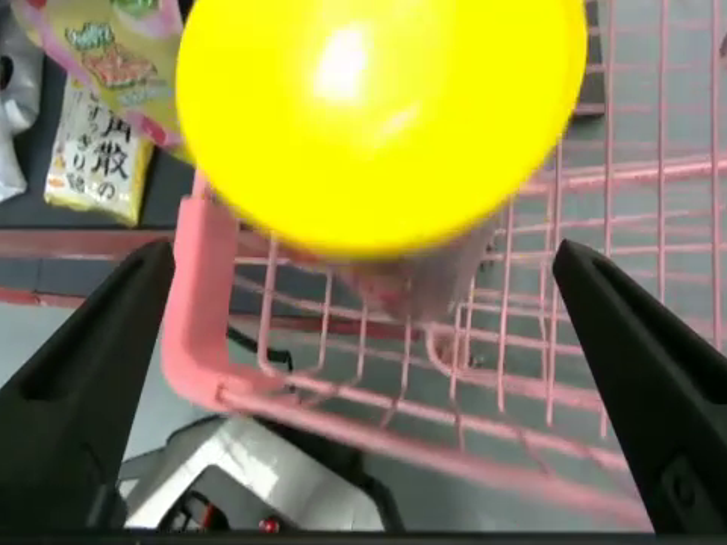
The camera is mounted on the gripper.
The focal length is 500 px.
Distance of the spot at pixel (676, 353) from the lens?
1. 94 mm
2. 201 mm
1
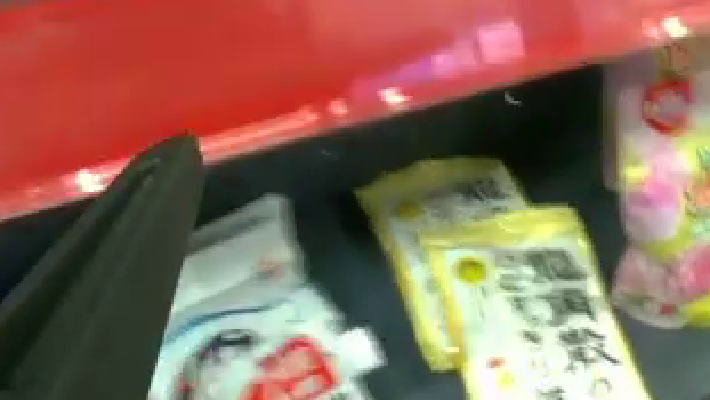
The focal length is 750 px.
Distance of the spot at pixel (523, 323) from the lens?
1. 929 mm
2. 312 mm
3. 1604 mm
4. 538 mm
4
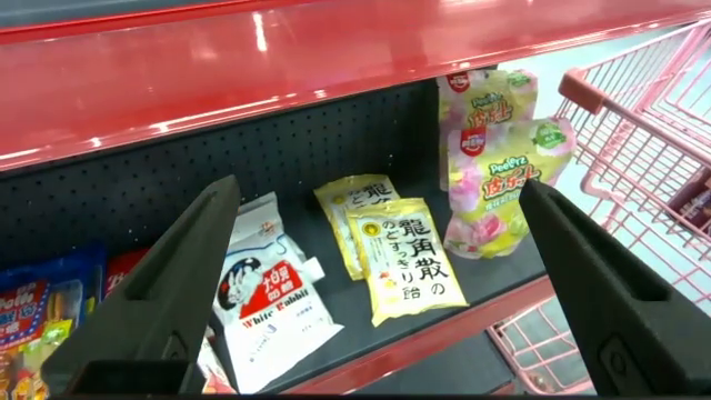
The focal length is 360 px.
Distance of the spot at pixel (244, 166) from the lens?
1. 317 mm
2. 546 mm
2
